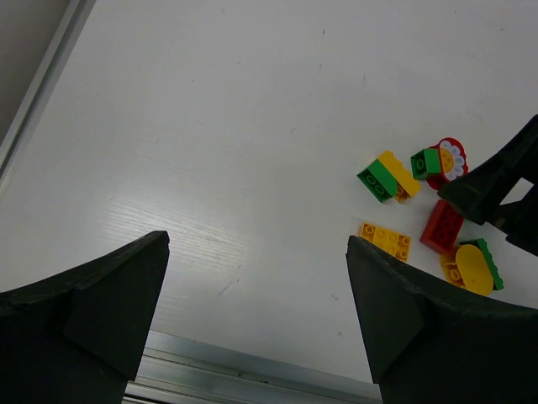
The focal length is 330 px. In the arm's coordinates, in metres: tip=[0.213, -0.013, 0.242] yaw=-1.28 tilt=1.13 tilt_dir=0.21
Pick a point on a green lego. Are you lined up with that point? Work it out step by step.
Green lego: at (376, 177)
Where the gripper would land if lowered vertically: (229, 267)
Error right in the picture: about 0.168 m
Error up in the picture: about 0.106 m
Picture right, in the arm's axes = (cos(yaw), sin(yaw)) = (cos(-1.28), sin(-1.28)) = (0.287, -0.958)
Picture up, in the arm's axes = (-sin(yaw), cos(yaw)) = (0.958, 0.287)
Move = error right * picture right + error up * picture up = 0.168 * (0.287, -0.958) + 0.106 * (0.958, 0.287) = (0.150, -0.131) m
Target = tip + move = (0.213, -0.013) + (0.150, -0.131) = (0.363, -0.144) m
Length of the move = sqrt(0.150^2 + (-0.131)^2) = 0.199 m
Lined up (within 0.02 m)? 0.199 >= 0.02, so no
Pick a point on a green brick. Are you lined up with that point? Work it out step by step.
Green brick: at (481, 243)
Where the gripper would land if lowered vertically: (229, 267)
Error right in the picture: about 0.301 m
Error up in the picture: about 0.031 m
Picture right, in the arm's axes = (cos(yaw), sin(yaw)) = (cos(-1.28), sin(-1.28)) = (0.287, -0.958)
Picture up, in the arm's axes = (-sin(yaw), cos(yaw)) = (0.958, 0.287)
Move = error right * picture right + error up * picture up = 0.301 * (0.287, -0.958) + 0.031 * (0.958, 0.287) = (0.116, -0.279) m
Target = tip + move = (0.213, -0.013) + (0.116, -0.279) = (0.329, -0.292) m
Length of the move = sqrt(0.116^2 + (-0.279)^2) = 0.302 m
Lined up (within 0.02 m)? 0.302 >= 0.02, so no
